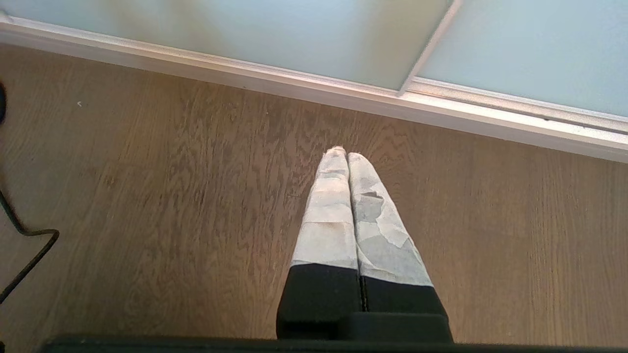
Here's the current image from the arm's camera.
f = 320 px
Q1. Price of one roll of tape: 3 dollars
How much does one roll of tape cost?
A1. 3 dollars

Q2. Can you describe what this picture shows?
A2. A closed gripper with black bases and worn, pale tape on its fingers points across a brown wood-look floor toward pale-framed, cloudy panels, with a black cord at the left.

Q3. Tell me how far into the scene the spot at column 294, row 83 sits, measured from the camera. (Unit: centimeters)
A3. ~69.5 centimetres

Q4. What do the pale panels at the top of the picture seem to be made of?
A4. They seem to be made of frosted glass.

